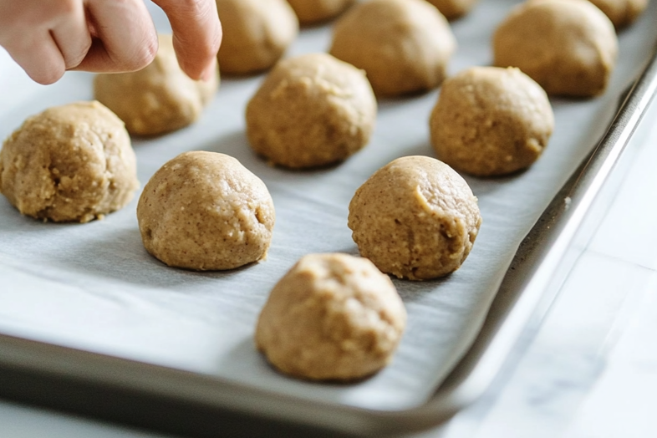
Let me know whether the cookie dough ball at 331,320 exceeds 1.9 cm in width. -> yep
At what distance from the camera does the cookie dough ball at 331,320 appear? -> about 53 cm
